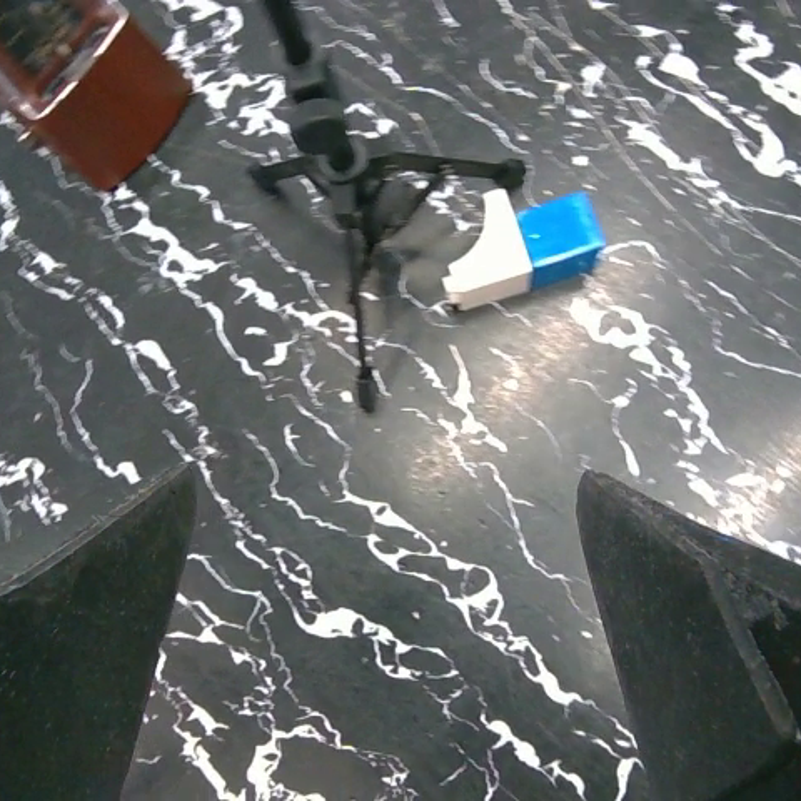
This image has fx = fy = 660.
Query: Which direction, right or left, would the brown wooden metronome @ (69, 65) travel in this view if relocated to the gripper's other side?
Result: right
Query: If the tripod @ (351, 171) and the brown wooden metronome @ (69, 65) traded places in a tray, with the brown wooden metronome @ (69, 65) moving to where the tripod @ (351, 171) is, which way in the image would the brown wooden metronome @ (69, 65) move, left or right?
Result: right
